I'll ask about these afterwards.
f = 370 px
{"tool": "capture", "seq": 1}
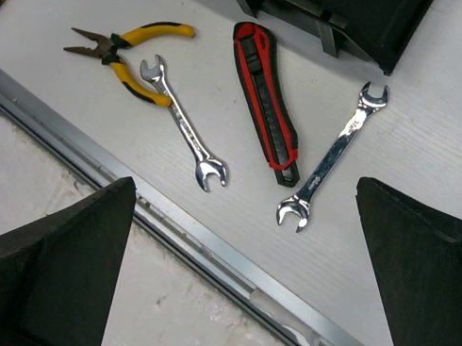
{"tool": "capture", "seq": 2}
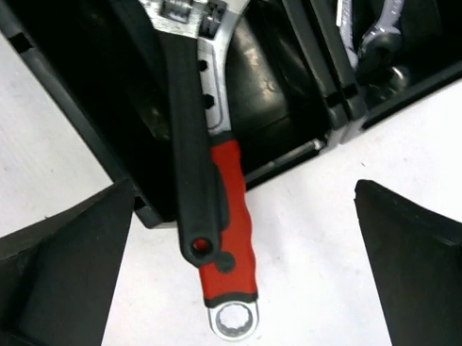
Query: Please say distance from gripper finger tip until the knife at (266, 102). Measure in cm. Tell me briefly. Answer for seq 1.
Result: Around 18.7cm, I'd say.
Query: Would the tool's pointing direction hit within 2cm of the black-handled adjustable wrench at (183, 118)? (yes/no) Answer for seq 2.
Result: No.
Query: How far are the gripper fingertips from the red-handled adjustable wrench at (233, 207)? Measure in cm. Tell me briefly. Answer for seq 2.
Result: About 6.9cm straight-line.
